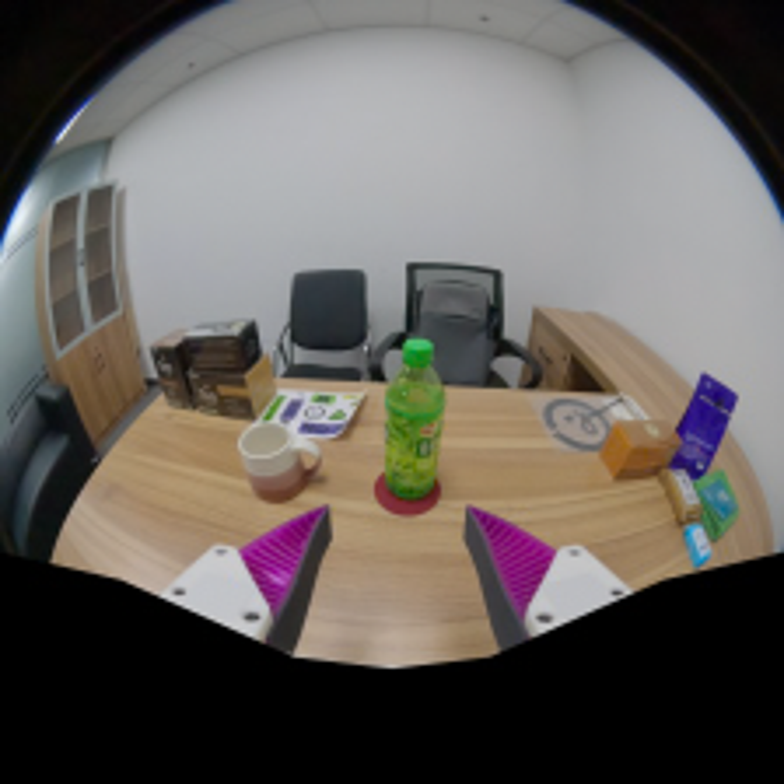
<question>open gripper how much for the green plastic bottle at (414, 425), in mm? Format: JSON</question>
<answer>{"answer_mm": 60}</answer>
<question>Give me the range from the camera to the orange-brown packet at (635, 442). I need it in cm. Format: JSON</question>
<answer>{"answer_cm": 34.6}</answer>
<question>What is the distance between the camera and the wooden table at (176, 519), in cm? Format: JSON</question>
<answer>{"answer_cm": 31.4}</answer>
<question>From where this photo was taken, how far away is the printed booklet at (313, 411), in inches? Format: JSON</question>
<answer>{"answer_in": 21.5}</answer>
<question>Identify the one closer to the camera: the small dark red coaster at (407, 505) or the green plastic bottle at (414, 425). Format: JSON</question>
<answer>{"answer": "green plastic bottle"}</answer>
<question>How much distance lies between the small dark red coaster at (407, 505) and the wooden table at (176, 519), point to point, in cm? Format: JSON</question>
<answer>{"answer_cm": 32.7}</answer>
